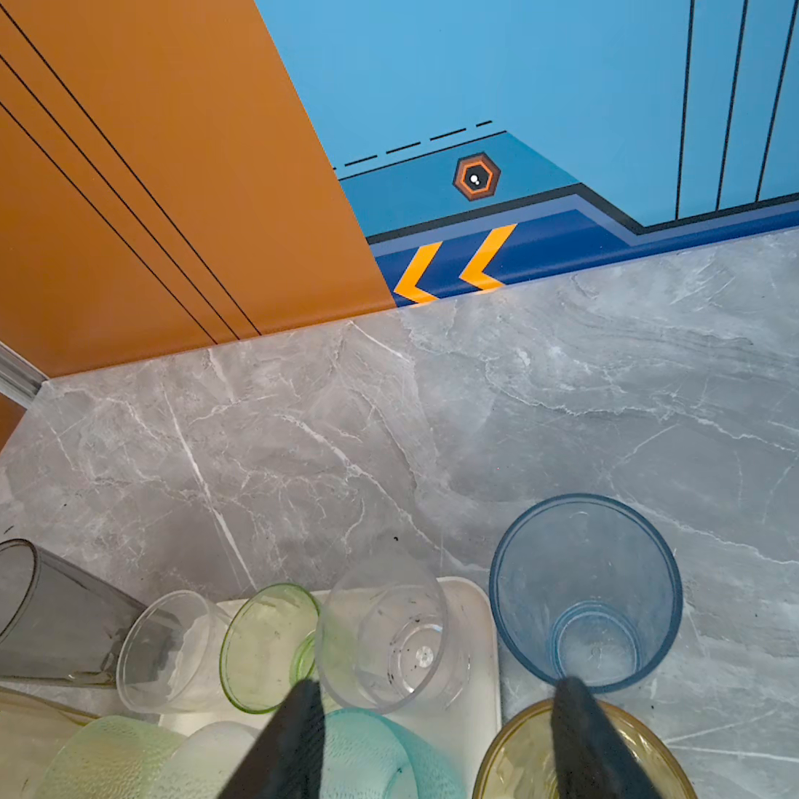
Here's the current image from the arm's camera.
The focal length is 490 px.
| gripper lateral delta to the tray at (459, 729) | right by 12 millimeters |
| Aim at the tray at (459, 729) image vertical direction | down |
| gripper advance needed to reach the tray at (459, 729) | 144 millimeters |
